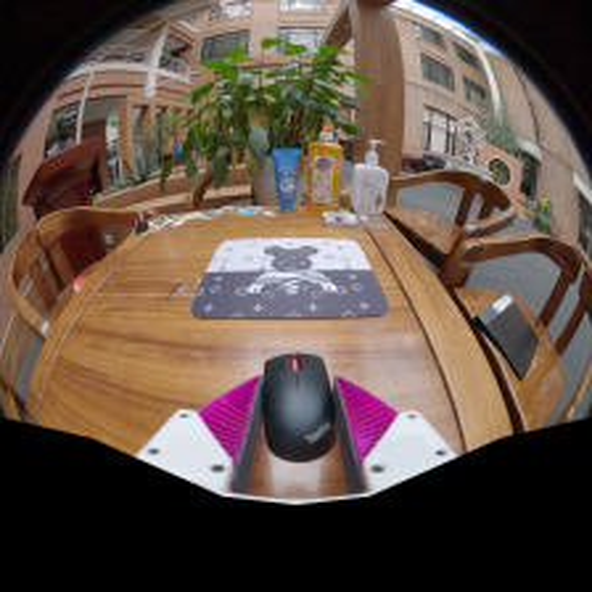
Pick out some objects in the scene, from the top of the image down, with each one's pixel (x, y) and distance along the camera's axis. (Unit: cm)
- yellow bottle: [326, 157]; 45.6 cm
- blue squeeze tube: [286, 159]; 46.9 cm
- white pump bottle: [368, 181]; 49.0 cm
- wooden chair: [239, 183]; 175.9 cm
- wooden chair: [437, 239]; 85.5 cm
- mouse pad: [284, 276]; 33.2 cm

